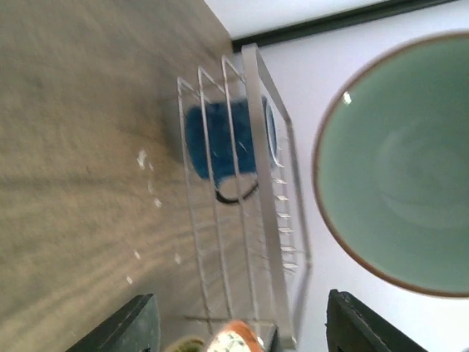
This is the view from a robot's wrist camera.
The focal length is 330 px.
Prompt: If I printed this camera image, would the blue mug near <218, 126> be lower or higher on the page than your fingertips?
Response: The blue mug near <218, 126> is higher in the camera image.

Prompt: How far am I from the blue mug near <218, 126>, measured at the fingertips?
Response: 10.3 inches, roughly.

